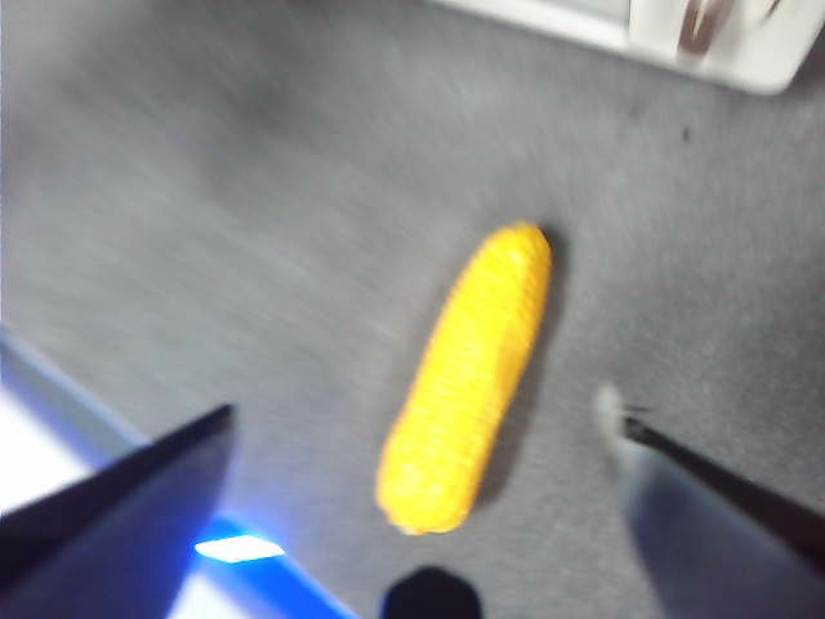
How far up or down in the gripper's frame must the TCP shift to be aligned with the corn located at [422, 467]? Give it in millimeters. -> down 67 millimeters
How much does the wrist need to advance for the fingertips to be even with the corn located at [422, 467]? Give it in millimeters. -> 72 millimeters
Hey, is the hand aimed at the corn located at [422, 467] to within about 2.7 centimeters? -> nope
